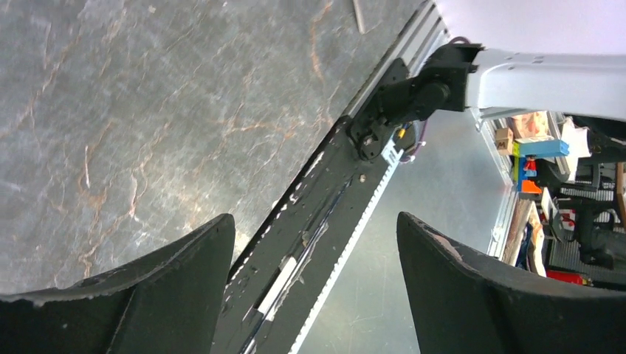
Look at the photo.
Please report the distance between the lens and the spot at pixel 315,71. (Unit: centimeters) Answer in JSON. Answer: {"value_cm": 42.5}
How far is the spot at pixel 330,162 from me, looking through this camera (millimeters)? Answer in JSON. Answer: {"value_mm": 431}
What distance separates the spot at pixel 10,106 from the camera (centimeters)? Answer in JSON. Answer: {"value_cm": 22.8}
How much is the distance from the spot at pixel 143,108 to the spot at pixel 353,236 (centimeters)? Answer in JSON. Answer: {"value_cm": 30.0}
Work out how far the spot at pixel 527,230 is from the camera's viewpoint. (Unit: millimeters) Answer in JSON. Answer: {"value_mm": 1224}
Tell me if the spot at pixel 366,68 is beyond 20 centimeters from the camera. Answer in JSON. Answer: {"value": true}
